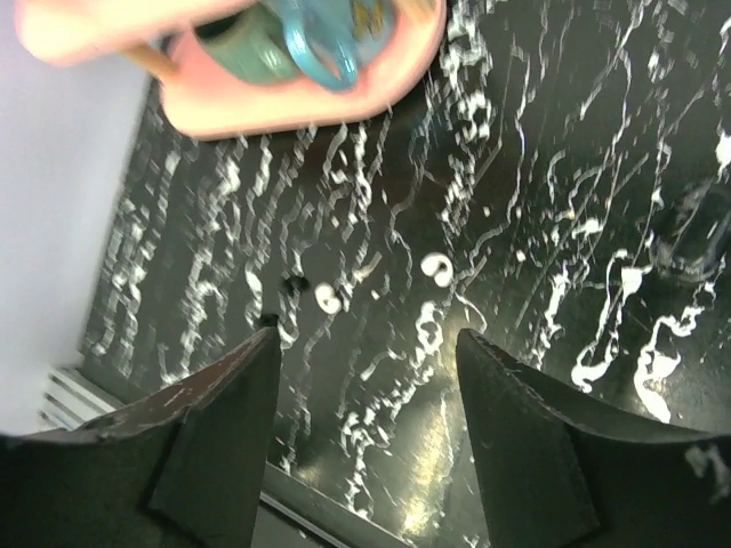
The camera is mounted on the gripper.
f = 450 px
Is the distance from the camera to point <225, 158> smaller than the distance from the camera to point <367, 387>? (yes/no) no
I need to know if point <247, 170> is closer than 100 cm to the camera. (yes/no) yes
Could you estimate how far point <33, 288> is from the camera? Looks like 63.8 cm.
